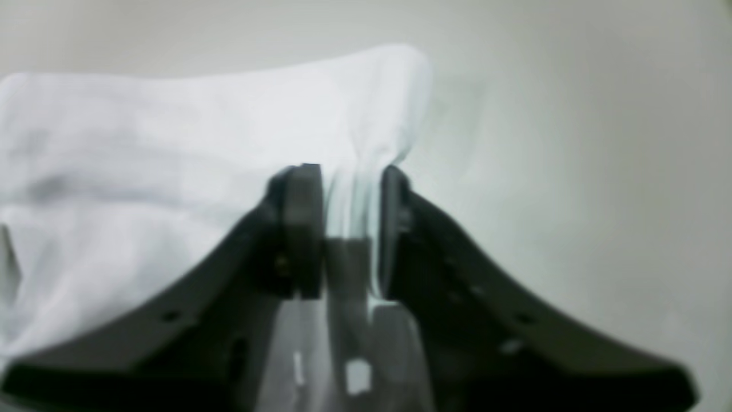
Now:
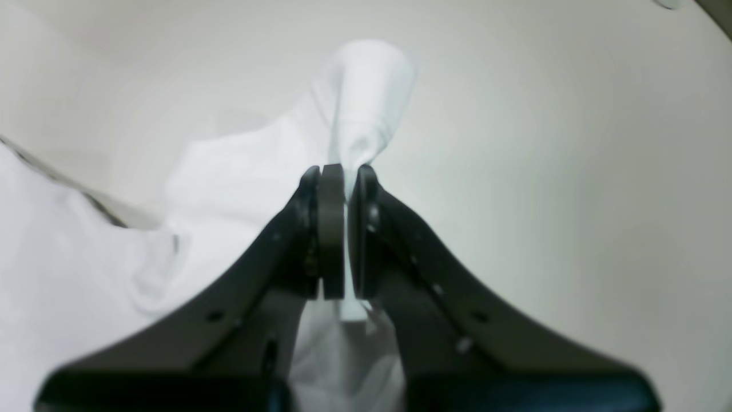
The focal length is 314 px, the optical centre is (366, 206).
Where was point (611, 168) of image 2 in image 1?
out of view
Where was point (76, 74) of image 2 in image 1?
out of view
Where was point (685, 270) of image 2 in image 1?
out of view
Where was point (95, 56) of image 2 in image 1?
out of view
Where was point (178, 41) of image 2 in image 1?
out of view
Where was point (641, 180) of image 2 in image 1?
out of view
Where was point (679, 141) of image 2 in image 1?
out of view
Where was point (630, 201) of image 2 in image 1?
out of view
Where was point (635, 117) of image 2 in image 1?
out of view
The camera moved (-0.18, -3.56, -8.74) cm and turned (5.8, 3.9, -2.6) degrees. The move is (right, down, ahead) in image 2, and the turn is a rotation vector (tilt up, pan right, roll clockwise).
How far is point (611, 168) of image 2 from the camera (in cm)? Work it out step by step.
In image 1: out of view, so can't triangulate
Depth: about 23.8 cm
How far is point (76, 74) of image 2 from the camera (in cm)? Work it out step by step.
In image 1: out of view, so can't triangulate
Depth: about 19.3 cm
